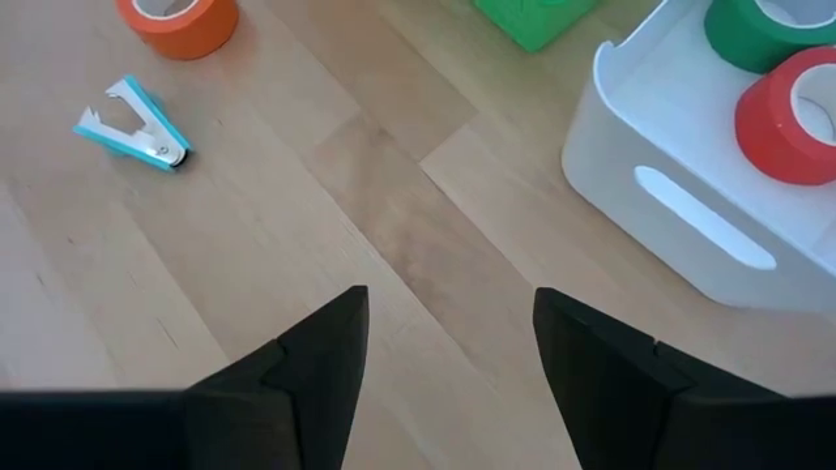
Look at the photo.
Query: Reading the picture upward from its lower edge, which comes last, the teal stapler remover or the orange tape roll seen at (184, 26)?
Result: The orange tape roll
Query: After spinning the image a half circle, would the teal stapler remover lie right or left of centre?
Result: Right
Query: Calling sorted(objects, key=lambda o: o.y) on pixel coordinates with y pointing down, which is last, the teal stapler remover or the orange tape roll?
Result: The teal stapler remover
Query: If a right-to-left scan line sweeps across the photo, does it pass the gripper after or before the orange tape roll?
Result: Before
